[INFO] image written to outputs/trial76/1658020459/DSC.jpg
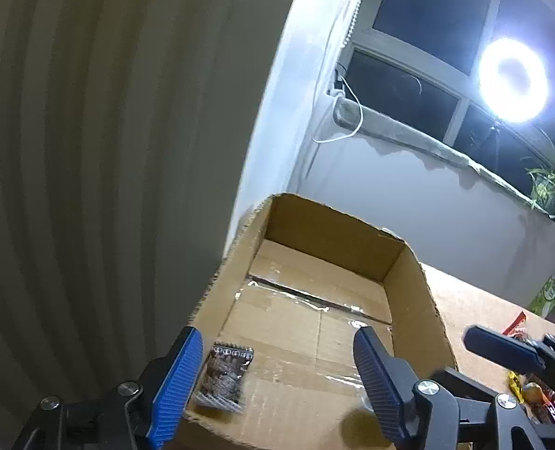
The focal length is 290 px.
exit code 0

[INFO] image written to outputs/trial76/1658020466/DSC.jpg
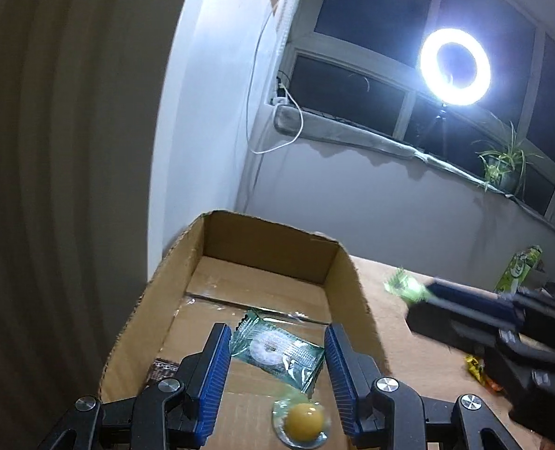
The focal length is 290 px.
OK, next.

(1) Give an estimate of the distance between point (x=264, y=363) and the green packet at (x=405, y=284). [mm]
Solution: Approximately 74 millimeters.
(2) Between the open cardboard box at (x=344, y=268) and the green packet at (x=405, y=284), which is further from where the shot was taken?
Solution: The open cardboard box.
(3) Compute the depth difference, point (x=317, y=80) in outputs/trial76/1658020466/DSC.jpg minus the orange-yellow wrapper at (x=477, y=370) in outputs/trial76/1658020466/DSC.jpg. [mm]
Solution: Approximately 1158 millimeters.
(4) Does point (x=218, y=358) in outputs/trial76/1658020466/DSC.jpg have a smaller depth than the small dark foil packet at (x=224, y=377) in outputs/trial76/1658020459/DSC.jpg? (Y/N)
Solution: Y.
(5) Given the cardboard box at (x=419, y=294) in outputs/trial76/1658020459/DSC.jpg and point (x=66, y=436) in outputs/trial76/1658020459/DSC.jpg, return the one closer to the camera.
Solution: Point (x=66, y=436) in outputs/trial76/1658020459/DSC.jpg.
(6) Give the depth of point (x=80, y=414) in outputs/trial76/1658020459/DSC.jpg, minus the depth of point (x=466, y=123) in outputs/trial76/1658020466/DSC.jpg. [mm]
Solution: -815 millimeters.
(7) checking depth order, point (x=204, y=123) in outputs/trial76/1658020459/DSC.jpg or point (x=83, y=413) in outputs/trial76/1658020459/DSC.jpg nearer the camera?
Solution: Point (x=83, y=413) in outputs/trial76/1658020459/DSC.jpg.
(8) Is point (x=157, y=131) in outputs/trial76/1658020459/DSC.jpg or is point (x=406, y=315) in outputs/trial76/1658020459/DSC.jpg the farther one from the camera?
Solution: Point (x=406, y=315) in outputs/trial76/1658020459/DSC.jpg.
